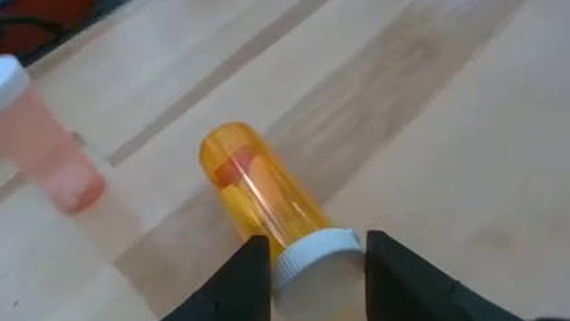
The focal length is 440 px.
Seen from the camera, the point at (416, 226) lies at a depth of 14.5 cm.
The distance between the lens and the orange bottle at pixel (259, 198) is 12.4 cm.
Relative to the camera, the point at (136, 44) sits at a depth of 27.0 cm.
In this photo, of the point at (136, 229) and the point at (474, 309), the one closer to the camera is the point at (474, 309).
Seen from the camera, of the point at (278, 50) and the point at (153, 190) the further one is the point at (278, 50).
